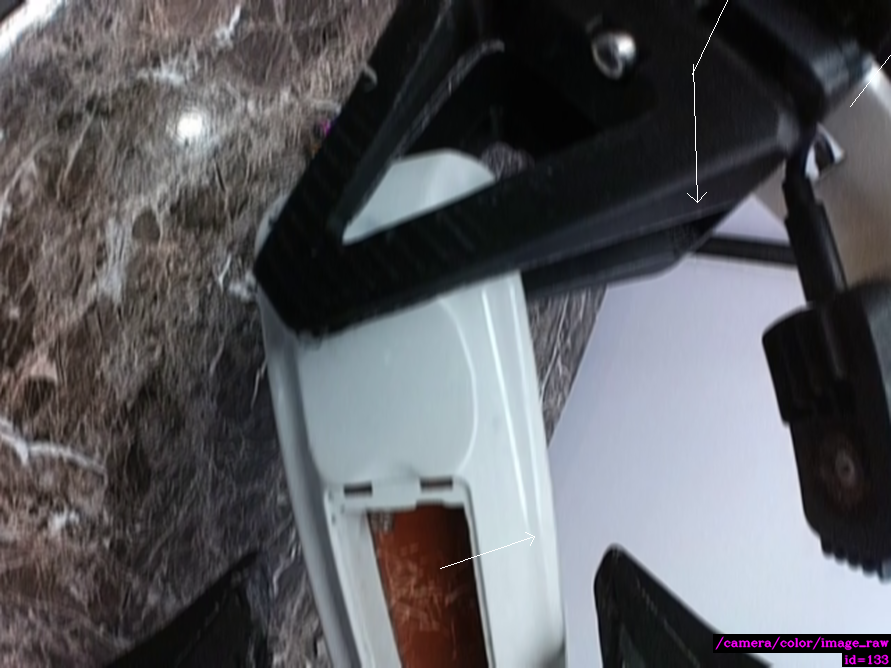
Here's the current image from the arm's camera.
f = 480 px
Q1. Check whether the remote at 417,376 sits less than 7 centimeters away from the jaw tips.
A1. yes

